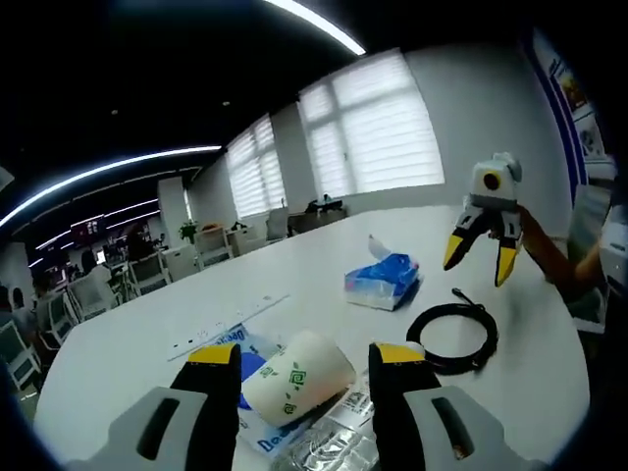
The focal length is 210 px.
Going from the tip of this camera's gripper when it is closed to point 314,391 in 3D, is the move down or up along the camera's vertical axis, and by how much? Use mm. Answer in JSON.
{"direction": "down", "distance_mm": 60}

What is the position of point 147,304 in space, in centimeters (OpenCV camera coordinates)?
(-57.4, 19.8, 55.2)

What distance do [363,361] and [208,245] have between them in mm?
2865

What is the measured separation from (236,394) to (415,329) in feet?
0.814

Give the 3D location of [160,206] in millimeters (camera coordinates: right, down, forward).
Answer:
(-3864, -1092, 4297)

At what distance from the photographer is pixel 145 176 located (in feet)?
11.347

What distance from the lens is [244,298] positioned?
488 mm

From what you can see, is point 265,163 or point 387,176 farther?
point 265,163

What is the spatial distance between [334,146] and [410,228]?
201.0 centimetres

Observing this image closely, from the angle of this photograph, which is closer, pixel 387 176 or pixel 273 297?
pixel 273 297

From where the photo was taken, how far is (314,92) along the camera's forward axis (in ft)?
7.668

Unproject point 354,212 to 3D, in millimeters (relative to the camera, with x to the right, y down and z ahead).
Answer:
(561, -452, 2528)

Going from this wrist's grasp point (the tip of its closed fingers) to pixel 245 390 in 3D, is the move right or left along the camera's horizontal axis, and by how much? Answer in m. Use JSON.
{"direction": "left", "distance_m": 0.048}

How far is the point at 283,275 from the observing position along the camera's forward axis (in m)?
0.606

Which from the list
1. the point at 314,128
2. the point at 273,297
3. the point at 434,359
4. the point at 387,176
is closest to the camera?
the point at 434,359

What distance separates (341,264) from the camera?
0.597 meters

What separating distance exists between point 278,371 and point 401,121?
8.072 feet

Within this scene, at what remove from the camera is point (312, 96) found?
7.783 feet

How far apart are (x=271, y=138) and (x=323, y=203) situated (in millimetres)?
1670

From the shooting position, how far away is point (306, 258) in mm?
728

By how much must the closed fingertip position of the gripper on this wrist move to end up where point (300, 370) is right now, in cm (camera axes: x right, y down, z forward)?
(-0.4, 4.4, 1.7)

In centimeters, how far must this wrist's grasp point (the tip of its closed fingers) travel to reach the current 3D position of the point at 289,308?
28.8

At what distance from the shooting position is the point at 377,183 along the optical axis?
7.343 feet

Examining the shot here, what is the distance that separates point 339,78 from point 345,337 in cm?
297.5

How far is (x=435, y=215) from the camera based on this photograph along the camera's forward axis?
1019mm

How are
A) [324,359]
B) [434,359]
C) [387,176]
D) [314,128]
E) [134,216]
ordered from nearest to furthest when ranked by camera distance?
[324,359]
[434,359]
[387,176]
[314,128]
[134,216]
